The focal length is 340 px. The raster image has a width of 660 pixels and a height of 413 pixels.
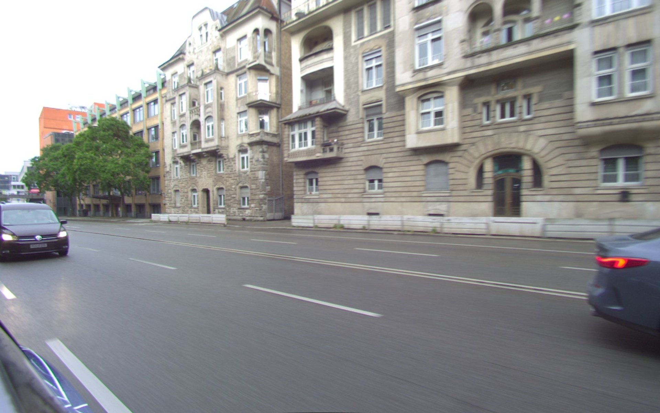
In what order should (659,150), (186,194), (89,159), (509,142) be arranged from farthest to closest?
(89,159) > (186,194) > (509,142) > (659,150)

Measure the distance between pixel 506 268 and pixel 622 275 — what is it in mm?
4531

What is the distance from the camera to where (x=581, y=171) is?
594 inches

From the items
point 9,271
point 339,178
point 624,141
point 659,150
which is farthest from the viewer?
point 339,178

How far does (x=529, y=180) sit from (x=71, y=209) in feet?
272

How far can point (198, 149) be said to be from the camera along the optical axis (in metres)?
35.2

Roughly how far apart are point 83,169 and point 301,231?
37.5m

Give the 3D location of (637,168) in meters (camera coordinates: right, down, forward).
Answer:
(13.07, -1.49, 14.33)

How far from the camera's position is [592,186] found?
14896 mm

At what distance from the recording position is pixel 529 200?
1646 cm

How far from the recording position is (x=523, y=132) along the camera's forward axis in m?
16.5

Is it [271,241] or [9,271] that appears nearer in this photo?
[9,271]

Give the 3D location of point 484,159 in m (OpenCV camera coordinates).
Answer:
(8.33, -2.31, 17.93)

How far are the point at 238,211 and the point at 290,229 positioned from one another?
1084cm

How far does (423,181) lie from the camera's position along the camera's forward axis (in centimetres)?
2002

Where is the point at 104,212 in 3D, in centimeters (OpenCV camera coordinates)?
(-4693, 148, 7304)

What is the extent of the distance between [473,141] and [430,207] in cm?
415

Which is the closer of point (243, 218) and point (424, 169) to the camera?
point (424, 169)

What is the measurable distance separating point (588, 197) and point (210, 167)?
102 ft

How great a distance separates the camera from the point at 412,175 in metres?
20.4

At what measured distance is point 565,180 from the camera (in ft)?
50.8

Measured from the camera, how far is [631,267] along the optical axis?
327cm

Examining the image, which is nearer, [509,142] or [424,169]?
[509,142]
